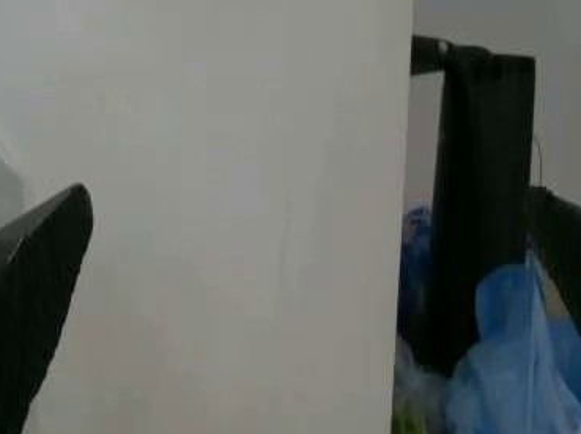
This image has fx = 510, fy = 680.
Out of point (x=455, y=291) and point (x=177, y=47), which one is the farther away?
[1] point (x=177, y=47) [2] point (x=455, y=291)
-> [2]
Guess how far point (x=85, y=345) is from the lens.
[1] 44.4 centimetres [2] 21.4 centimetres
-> [1]
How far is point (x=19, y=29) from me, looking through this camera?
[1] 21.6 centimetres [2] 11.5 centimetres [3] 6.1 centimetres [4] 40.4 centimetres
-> [4]
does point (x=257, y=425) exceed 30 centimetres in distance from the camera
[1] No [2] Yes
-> [2]
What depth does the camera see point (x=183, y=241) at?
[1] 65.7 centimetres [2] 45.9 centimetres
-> [2]
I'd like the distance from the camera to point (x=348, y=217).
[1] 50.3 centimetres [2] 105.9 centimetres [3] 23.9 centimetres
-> [1]
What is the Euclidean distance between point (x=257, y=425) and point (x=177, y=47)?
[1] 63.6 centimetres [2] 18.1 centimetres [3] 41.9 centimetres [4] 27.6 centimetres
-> [4]
